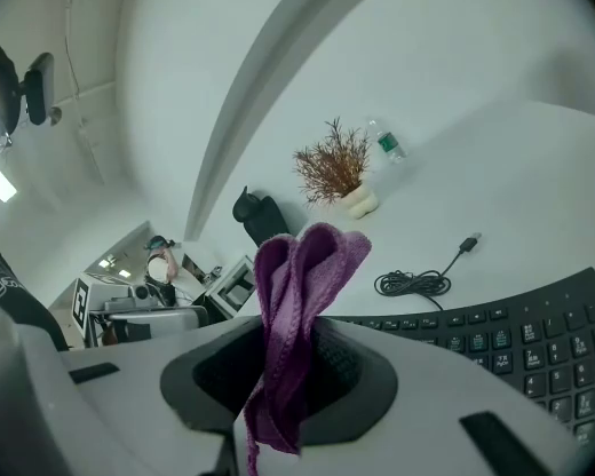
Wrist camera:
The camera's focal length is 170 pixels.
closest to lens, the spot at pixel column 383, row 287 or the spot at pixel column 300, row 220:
The spot at pixel column 383, row 287.
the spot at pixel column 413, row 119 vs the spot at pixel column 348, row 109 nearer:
The spot at pixel column 413, row 119.
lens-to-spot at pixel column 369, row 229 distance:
40.4 cm.
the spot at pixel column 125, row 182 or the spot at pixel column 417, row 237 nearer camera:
The spot at pixel column 417, row 237.
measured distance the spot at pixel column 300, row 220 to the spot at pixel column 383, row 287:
89.8 cm.
